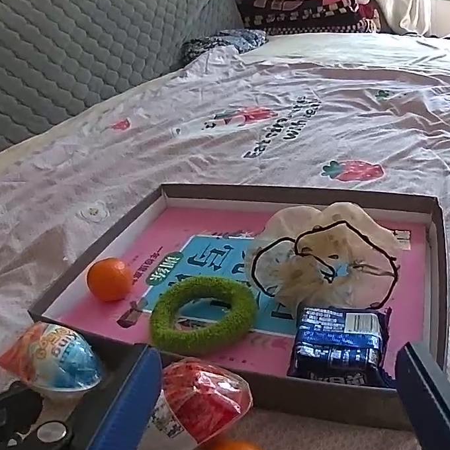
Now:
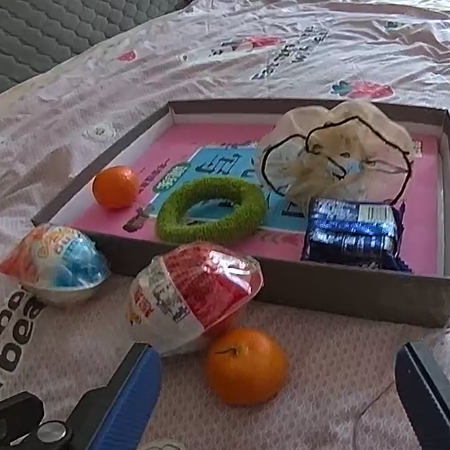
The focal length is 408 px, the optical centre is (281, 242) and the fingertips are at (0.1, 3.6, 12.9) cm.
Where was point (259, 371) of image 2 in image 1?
out of view
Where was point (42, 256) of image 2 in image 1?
[40, 357]
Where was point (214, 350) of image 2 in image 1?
out of view
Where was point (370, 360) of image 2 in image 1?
out of view
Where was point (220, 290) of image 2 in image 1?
[211, 410]
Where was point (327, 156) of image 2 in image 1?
[317, 257]
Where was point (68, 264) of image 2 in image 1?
[65, 367]
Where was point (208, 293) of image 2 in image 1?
[200, 412]
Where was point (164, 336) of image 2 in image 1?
out of view
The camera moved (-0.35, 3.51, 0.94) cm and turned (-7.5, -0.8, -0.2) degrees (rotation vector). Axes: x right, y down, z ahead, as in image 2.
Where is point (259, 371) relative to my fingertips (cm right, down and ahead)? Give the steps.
Match in image 1: out of view, so can't triangulate
Depth ≈ 17.7 cm
Right of the camera ≈ -1.0 cm
Down from the camera ≈ 5.8 cm
From the fingertips = (right, down, depth) − fingertips = (-1.0, 5.8, 17.7) − (0.1, 3.6, 12.9) = (-1.1, 2.2, 4.8) cm
Would the fingertips close on that exact spot? no
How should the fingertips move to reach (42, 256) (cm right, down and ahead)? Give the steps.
Match in image 1: (40, 357)
Lens distortion: too large to triangulate
Depth ≈ 22.0 cm
Right of the camera ≈ -14.7 cm
Down from the camera ≈ 0.9 cm
From the fingertips = (right, down, depth) − fingertips = (-14.7, 0.9, 22.0) − (0.1, 3.6, 12.9) = (-14.8, -2.7, 9.1) cm
Would the fingertips close on that exact spot? no
